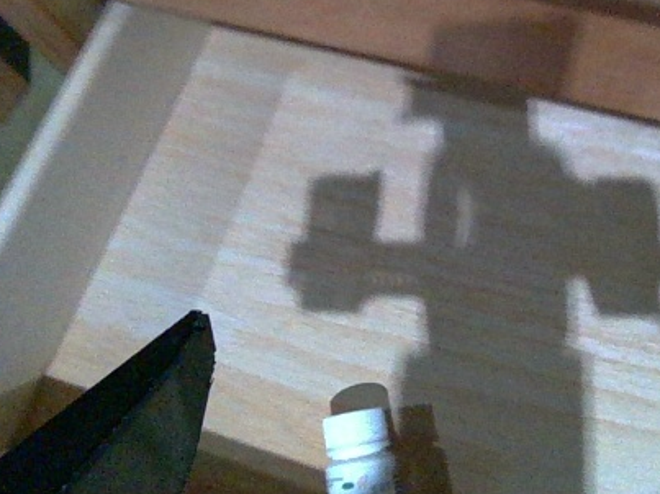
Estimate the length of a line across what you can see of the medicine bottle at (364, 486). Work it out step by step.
Real size ≈ 2.7 cm
Opposite edges: (328, 491), (395, 483)
Apparent size = √((395 - 328)² + (491 - 483)²) = 67 px
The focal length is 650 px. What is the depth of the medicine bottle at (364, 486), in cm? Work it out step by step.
Depth = focal length · real size / apparent size = 650 · 2.7 / 67 = 26.2 cm
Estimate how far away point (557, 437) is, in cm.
28.3
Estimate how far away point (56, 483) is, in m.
0.07
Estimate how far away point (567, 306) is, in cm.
30.4
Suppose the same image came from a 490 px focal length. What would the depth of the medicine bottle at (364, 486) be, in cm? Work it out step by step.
Depth = focal length · real size / apparent size = 490 · 2.7 / 67 = 19.7 cm
